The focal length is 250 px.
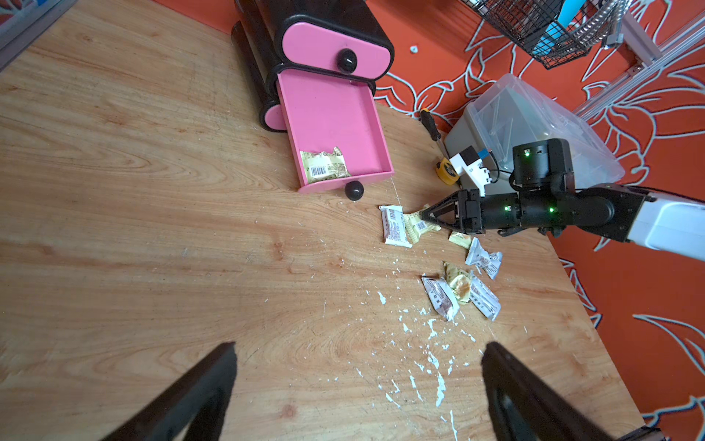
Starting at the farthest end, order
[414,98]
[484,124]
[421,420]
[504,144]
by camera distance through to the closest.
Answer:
[414,98], [484,124], [504,144], [421,420]

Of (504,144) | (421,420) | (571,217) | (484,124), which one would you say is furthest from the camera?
(484,124)

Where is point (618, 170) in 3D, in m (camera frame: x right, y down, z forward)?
(0.648, -0.099, 0.608)

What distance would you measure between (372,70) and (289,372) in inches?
15.91

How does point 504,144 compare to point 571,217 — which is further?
point 504,144

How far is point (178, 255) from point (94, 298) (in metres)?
0.07

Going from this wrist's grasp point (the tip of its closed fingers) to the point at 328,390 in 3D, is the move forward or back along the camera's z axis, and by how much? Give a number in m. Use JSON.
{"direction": "forward", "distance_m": 0.180}

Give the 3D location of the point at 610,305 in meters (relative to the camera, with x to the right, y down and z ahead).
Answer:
(0.647, 0.220, 0.629)

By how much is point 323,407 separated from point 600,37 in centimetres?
63.9

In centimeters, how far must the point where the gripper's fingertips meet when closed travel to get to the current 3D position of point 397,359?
27.6

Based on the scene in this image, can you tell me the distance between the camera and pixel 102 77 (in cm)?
33.0

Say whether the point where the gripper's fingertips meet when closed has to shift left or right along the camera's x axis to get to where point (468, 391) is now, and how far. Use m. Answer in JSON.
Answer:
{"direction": "right", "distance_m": 0.161}

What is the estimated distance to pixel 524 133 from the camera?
503 mm

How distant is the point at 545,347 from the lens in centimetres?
47.9

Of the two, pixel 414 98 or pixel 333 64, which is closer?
pixel 333 64

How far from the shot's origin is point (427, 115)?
0.68 meters

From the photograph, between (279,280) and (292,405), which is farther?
(279,280)

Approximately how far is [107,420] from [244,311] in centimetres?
11.9

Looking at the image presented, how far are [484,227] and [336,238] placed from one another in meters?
0.24

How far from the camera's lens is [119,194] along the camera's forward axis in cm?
27.3

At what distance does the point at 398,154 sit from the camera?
57.1 centimetres

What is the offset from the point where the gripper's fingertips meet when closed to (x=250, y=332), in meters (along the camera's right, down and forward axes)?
(-0.115, 0.070, 0.173)

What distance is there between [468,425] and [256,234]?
0.37m

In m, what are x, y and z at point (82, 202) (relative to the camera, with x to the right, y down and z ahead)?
(-0.283, -0.011, 0.254)

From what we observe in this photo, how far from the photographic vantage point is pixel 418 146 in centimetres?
62.8

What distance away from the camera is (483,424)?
34.2 cm

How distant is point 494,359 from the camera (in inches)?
3.41
